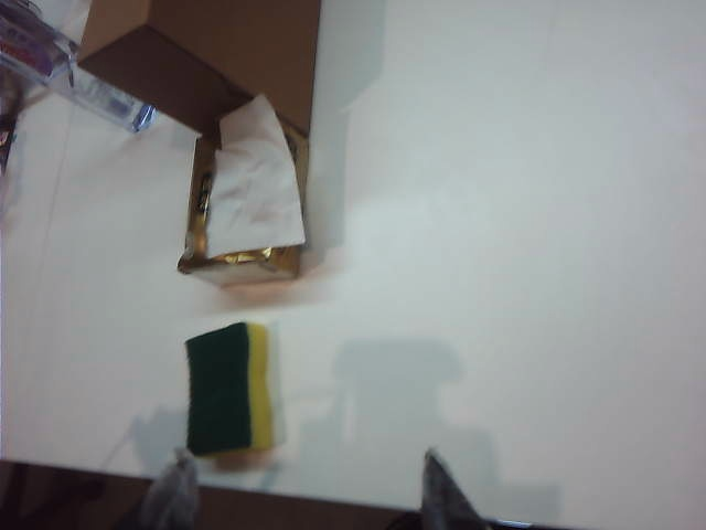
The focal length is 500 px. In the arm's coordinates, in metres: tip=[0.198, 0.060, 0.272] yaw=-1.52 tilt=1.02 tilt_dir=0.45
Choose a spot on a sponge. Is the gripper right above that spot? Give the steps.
Sponge: pixel (230, 387)
Spot straight below the gripper: (575, 458)
Offset right in the picture ≈ -0.255 m
Offset up in the picture ≈ 0.047 m
Picture right, in the arm's axes = (cos(yaw), sin(yaw)) = (cos(-1.52), sin(-1.52)) = (0.051, -0.999)
Picture up, in the arm's axes = (-sin(yaw), cos(yaw)) = (0.999, 0.051)
Move = offset right × picture right + offset up × picture up = -0.255 × (0.051, -0.999) + 0.047 × (0.999, 0.051) = (0.034, 0.257) m
Goal = tip + move = (0.198, 0.060) + (0.034, 0.257) = (0.232, 0.317) m
Length of the move = √(0.034² + 0.257²) = 0.259 m
Lined up (within 0.02 m)? 0.259 ≥ 0.02, so no
